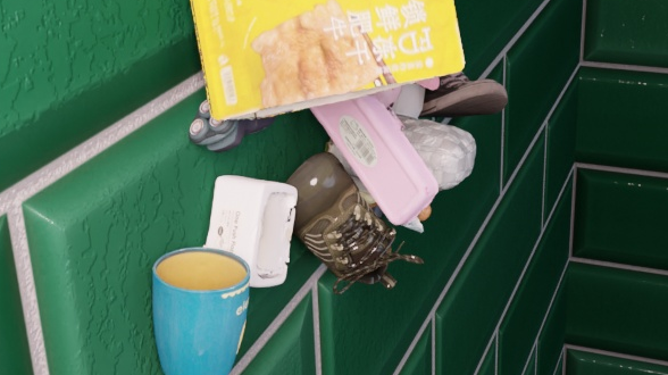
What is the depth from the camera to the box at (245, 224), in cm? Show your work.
Opposite edges: (269, 180), (252, 287)
Real size parallel to the image plane ≈ 10.8 cm
Size in pixels = √((269 - 252)² + (287 - 180)²) = 108 px
Focal length ≈ 1040 px
Distance from the camera = focal length × real size / size in pixels = 1040 × 10.8 / 108 = 104.0 cm
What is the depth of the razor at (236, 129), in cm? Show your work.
Opposite edges: (199, 105), (272, 123)
Real size parallel to the image plane ≈ 7.2 cm
Size in pixels = √((272 - 199)² + (123 - 105)²) = 75 px
Distance from the camera = focal length × real size / size in pixels = 1040 × 7.2 / 75 = 99.8 cm
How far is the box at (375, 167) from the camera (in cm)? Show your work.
Opposite edges: (344, 100), (417, 219)
Real size parallel to the image plane ≈ 15.6 cm
Size in pixels = √((417 - 344)² + (219 - 100)²) = 140 px
Distance from the camera = focal length × real size / size in pixels = 1040 × 15.6 / 140 = 115.9 cm
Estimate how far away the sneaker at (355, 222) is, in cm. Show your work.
Opposite edges: (294, 171), (392, 288)
Real size parallel to the image plane ≈ 17.1 cm
Size in pixels = √((392 - 294)² + (288 - 171)²) = 153 px
Distance from the camera = focal length × real size / size in pixels = 1040 × 17.1 / 153 = 116.2 cm
